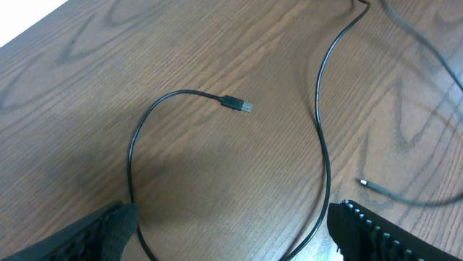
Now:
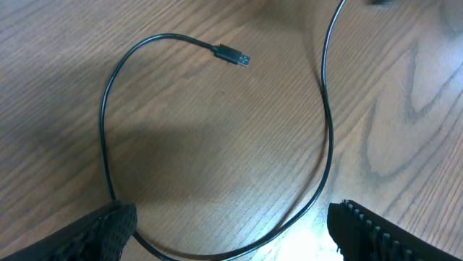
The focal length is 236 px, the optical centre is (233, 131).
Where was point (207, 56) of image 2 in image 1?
[215, 105]
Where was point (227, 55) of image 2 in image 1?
[232, 104]
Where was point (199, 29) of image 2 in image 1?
[207, 83]
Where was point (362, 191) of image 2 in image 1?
hidden
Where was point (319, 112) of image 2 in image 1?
[316, 147]
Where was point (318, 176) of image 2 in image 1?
[319, 206]
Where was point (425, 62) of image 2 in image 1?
[411, 96]
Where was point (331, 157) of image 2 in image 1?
[330, 188]
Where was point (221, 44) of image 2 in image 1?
[226, 95]
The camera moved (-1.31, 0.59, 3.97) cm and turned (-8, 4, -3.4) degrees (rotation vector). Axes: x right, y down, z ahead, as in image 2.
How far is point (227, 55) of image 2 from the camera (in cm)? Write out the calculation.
Same point in image 1: (232, 104)
Lens distortion: small
Corrected for the turn = (232, 104) rotated by (8, -4, 3.4) degrees = (218, 69)
Parallax in y = 69 − 55 = 14 px
Pixels from centre = 69 − 131 = -62 px
Depth = (focal length × move down − pixels from centre × move ahead) ÷ parallax = (236 × 0.59 − (-62) × 3.97) ÷ 14 = (139.24 − (-246.14)) ÷ 14 = 385.38 ÷ 14 = 27.5 cm
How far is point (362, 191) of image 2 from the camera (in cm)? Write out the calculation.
Same point in image 1: hidden, so can't triangulate
Depth by eye ≈ 24.7 cm
